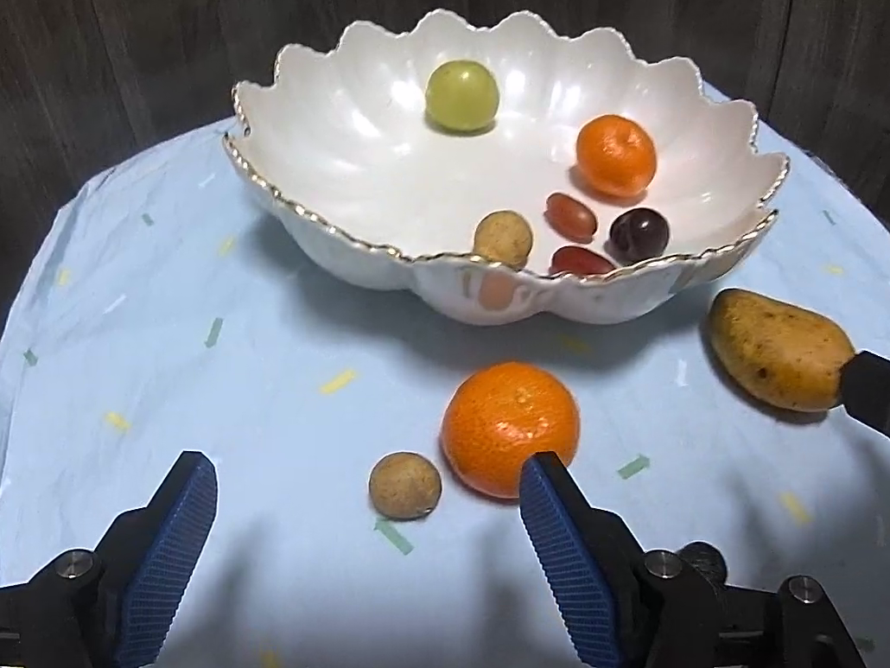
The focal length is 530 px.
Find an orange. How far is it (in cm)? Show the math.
Location: (510, 410)
Edge pixels: (450, 466), (566, 388)
Span in the image = √((566 − 450)² + (466 − 388)²) = 140 px
Physical span ≈ 4.4 cm
Depth = focal length × physical span ÷ span in the image = 530 × 4.4 ÷ 140 = 16.7 cm
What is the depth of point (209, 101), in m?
0.433
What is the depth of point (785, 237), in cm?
24.0
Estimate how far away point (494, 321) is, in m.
0.180
